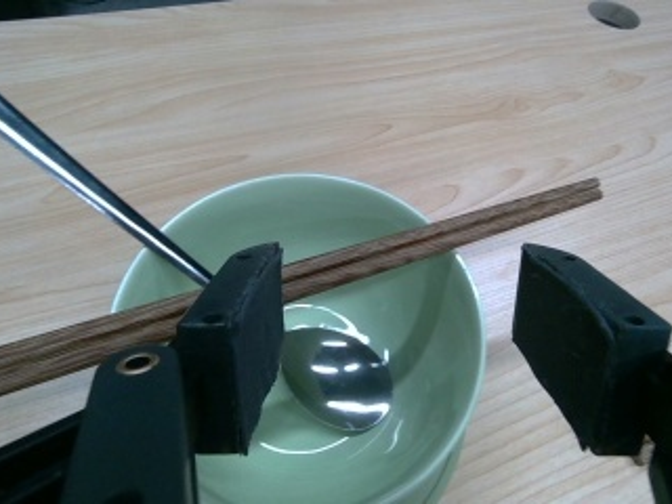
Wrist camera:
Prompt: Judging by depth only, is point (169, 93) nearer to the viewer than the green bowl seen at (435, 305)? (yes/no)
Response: no

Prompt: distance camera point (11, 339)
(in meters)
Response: That's 0.209 meters.

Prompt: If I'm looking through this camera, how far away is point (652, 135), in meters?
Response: The depth is 0.320 meters.

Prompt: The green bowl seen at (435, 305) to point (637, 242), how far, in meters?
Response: Estimated: 0.170 meters.

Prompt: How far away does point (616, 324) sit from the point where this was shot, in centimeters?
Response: Its depth is about 6.7 centimeters.

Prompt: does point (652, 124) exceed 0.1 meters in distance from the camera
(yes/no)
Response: yes

